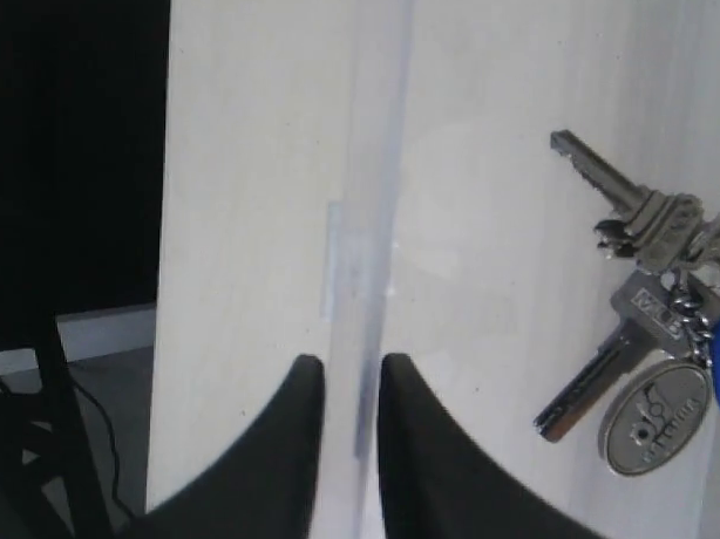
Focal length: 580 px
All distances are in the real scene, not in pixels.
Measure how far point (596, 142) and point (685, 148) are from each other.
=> roughly 3.9 centimetres
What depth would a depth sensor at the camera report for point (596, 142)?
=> The camera is 25.1 centimetres from point (596, 142).
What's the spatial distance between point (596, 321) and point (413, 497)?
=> 21.0 centimetres
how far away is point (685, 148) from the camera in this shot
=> I'd estimate 25.2 centimetres.
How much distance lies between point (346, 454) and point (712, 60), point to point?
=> 23.4 centimetres or so.
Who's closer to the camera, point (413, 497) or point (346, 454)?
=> That's point (413, 497).
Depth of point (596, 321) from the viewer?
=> Around 26.1 centimetres.
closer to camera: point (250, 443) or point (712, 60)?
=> Closer: point (250, 443)
